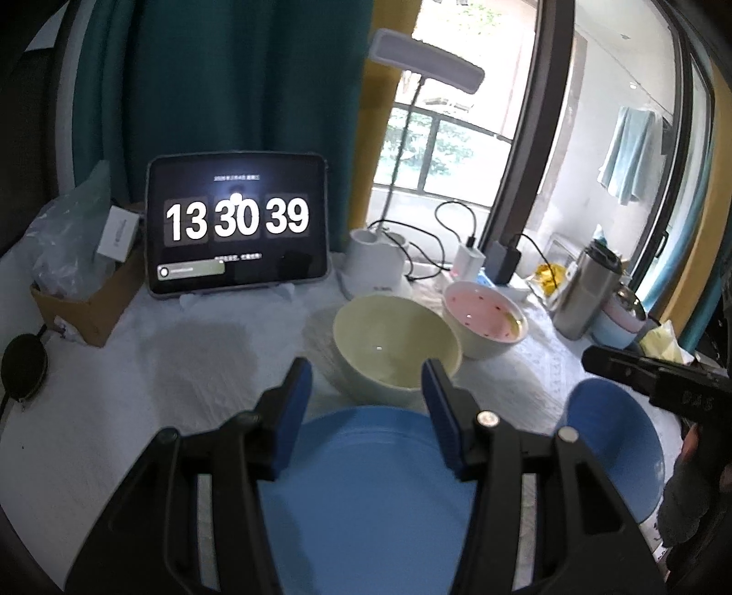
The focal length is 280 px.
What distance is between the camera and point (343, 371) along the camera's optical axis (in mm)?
220

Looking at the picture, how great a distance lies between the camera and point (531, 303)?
0.468 meters

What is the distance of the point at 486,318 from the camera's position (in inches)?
14.42

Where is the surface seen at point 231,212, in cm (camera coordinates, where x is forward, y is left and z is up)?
(31.1, 16.5, 10.3)

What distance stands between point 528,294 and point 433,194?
1749mm

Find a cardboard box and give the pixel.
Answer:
(87, 305)

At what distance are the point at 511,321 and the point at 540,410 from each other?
4.96 inches

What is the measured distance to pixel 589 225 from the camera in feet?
6.309

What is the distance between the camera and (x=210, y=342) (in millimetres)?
264

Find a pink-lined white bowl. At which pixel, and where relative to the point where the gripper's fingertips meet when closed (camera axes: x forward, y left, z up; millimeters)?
(484, 321), offset (236, -169, -1)

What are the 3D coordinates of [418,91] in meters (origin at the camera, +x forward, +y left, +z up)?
(0.275, -0.067, 0.251)

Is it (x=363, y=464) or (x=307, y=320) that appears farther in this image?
(x=307, y=320)

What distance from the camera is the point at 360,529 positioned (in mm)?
148

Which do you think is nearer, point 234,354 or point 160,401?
point 160,401

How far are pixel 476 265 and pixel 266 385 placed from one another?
0.330m

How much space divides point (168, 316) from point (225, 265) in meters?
0.097

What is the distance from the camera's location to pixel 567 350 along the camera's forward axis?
36.8cm

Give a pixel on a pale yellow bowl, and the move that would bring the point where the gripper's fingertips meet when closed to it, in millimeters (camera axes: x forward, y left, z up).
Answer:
(394, 338), offset (167, -32, -11)

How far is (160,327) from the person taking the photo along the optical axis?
0.847 feet

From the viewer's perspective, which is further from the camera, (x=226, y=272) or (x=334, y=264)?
(x=334, y=264)
